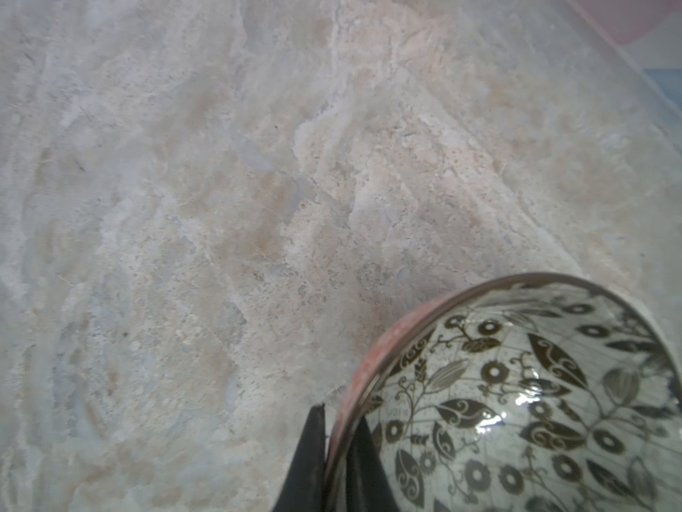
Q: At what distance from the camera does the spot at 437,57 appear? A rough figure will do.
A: Approximately 15 cm
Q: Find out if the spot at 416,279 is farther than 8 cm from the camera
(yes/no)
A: Yes
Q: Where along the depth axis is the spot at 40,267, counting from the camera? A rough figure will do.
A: Approximately 16 cm
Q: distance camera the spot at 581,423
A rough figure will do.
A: Approximately 11 cm
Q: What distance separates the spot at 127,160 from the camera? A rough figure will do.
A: Approximately 16 cm
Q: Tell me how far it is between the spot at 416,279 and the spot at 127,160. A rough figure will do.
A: Approximately 17 cm
